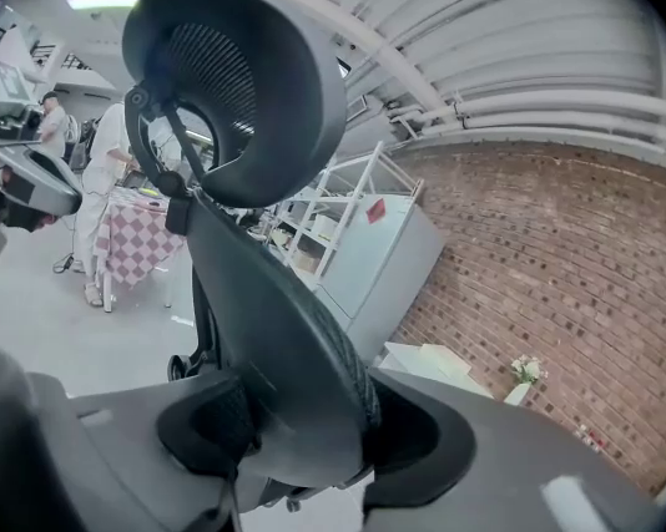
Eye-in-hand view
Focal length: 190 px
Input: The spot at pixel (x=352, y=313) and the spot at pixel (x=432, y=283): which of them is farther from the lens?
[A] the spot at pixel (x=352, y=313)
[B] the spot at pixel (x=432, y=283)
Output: B
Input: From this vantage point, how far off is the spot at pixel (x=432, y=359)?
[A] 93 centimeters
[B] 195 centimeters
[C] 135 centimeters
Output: A
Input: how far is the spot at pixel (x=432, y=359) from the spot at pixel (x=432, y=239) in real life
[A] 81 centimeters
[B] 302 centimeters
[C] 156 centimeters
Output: A
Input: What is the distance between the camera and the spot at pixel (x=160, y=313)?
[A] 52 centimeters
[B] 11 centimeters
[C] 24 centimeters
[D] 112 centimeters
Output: D
